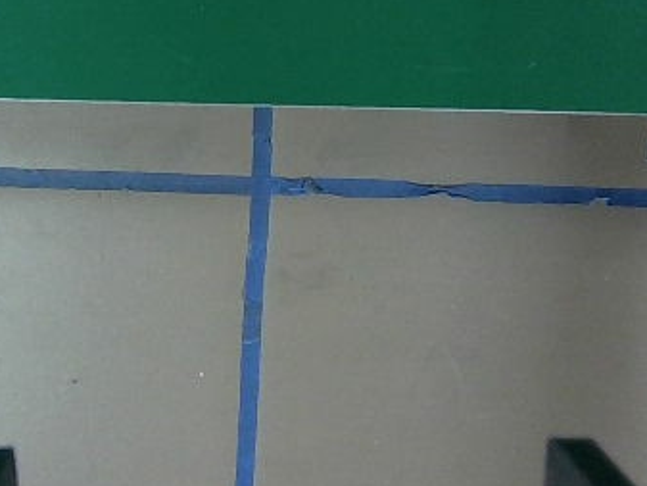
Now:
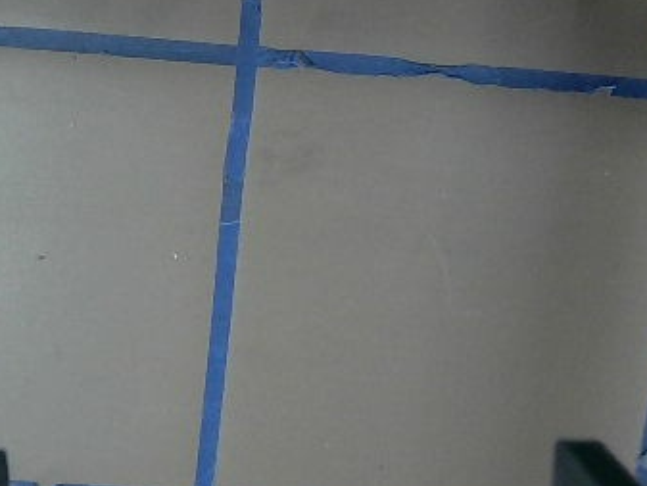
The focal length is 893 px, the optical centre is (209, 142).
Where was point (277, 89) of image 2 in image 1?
[290, 214]
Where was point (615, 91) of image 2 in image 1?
[610, 201]
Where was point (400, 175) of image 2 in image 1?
[410, 290]
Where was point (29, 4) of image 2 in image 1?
[56, 148]
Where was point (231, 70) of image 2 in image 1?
[246, 199]
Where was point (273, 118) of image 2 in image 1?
[288, 241]
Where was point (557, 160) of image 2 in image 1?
[559, 268]
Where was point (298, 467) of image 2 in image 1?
out of view
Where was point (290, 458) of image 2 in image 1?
out of view
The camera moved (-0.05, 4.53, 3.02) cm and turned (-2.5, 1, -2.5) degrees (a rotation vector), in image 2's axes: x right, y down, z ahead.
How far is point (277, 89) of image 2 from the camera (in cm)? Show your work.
Match in image 1: (290, 214)
Lens distortion: small
Without the rotation = (290, 214) rotated by (2.5, -1, 2.5) degrees = (272, 178)
Shift in y = 178 − 89 = 89 px
Pixels from centre = 178 − 142 = 36 px
Depth = (focal length × move down − pixels from centre × move ahead) ÷ shift = (893 × 4.53 − 36 × 3.02) ÷ 89 = (4045.29 − 108.72) ÷ 89 = 3936.57 ÷ 89 = 44.2 cm
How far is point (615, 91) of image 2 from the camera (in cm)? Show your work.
Match in image 1: (610, 201)
Lens distortion: small
Without the rotation = (610, 201) rotated by (2.5, -1, 2.5) degrees = (588, 179)
Shift in y = 179 − 91 = 88 px
Pixels from centre = 179 − 142 = 37 px
Depth = (focal length × move down − pixels from centre × move ahead) ÷ shift = (893 × 4.53 − 37 × 3.02) ÷ 88 = (4045.29 − 111.74) ÷ 88 = 3933.55 ÷ 88 = 44.7 cm
